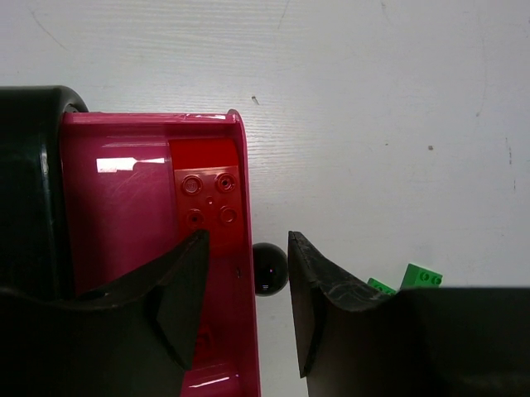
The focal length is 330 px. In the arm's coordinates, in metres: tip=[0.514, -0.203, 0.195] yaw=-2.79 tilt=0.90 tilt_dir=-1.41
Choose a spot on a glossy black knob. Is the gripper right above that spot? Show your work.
Glossy black knob: pixel (271, 273)
Going straight down, the gripper lands at: (244, 236)
Error right in the picture ≈ 0.018 m
Error up in the picture ≈ -0.021 m
Picture right, in the arm's axes = (cos(yaw), sin(yaw)) = (cos(-2.79), sin(-2.79)) = (-0.939, -0.344)
Picture up, in the arm's axes = (-sin(yaw), cos(yaw)) = (0.344, -0.939)
Move = error right * picture right + error up * picture up = 0.018 * (-0.939, -0.344) + (-0.021) * (0.344, -0.939) = (-0.024, 0.014) m
Target = tip + move = (0.514, -0.203) + (-0.024, 0.014) = (0.490, -0.189) m
Distance to move = sqrt((-0.024)^2 + 0.014^2) = 0.028 m
Lined up (within 0.02 m)? 0.028 >= 0.02, so no
